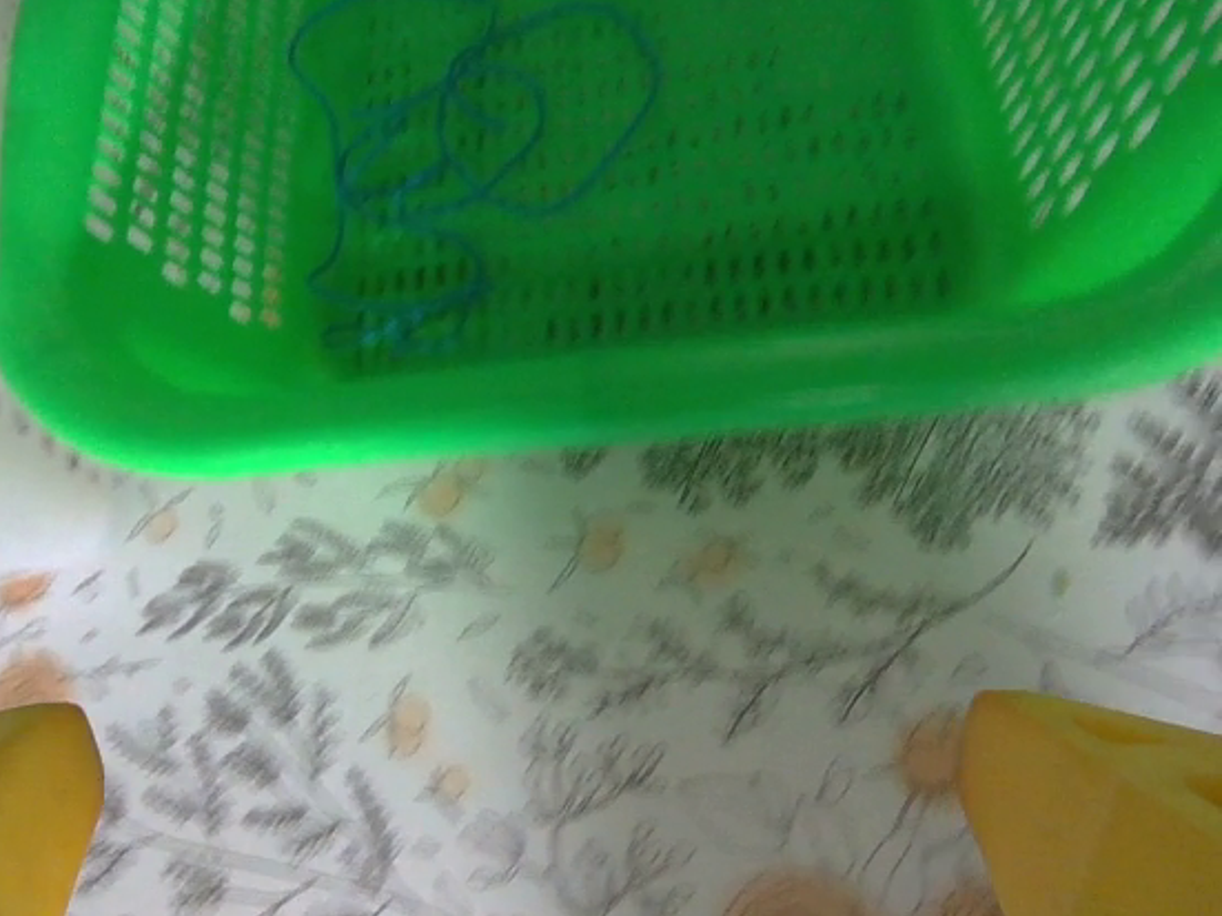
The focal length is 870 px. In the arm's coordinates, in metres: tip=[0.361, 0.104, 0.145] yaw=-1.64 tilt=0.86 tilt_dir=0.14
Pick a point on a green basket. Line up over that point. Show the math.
Green basket: at (579, 393)
Spot straight below the gripper: (655, 760)
Offset right in the image ≈ 0.002 m
Offset up in the image ≈ 0.054 m
Image right, in the arm's axes = (cos(yaw), sin(yaw)) = (cos(-1.64), sin(-1.64)) = (-0.069, -0.998)
Image up, in the arm's axes = (-sin(yaw), cos(yaw)) = (0.998, -0.069)
Move = offset right × image right + offset up × image up = 0.002 × (-0.069, -0.998) + 0.054 × (0.998, -0.069) = (0.054, -0.006) m
Goal = tip + move = (0.361, 0.104) + (0.054, -0.006) = (0.415, 0.098) m
Distance to move = √(0.054² + (-0.006)²) = 0.054 m
Lined up before the move (within 0.02 m)? 0.054 ≥ 0.02, so no
